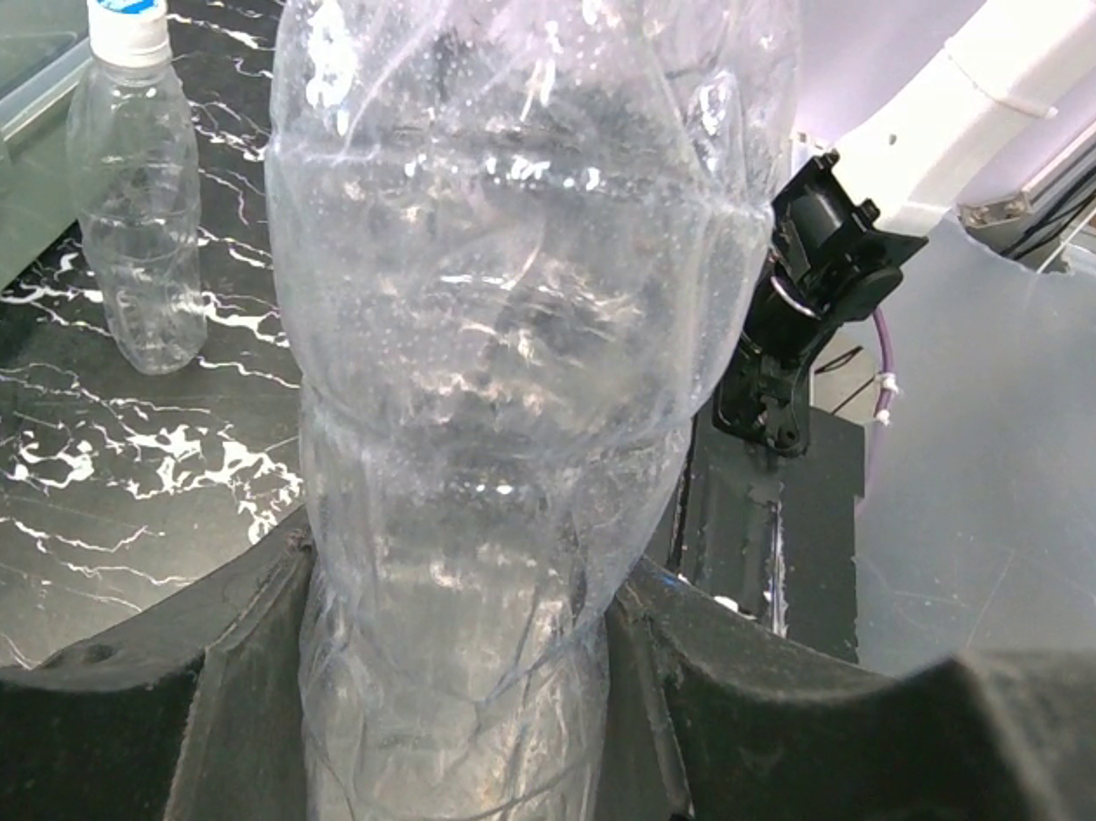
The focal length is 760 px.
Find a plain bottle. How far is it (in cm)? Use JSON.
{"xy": [131, 129], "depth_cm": 32.9}
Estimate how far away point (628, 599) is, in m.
0.094
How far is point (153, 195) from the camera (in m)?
0.355
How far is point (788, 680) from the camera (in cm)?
6.3
